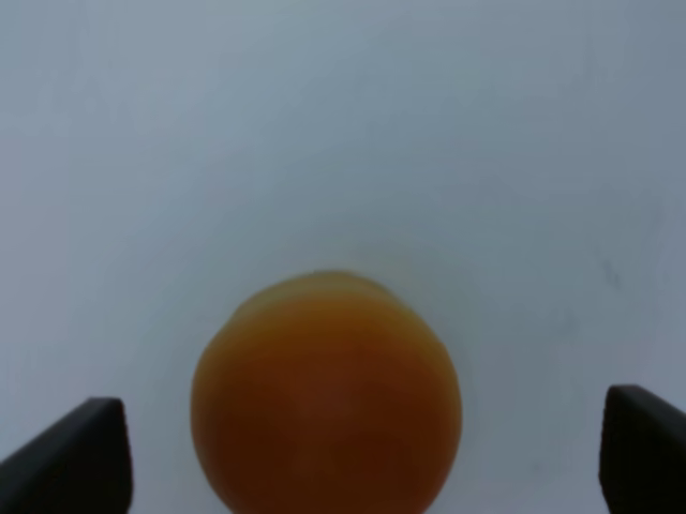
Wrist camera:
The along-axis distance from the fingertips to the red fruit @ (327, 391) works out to 0.01 meters.
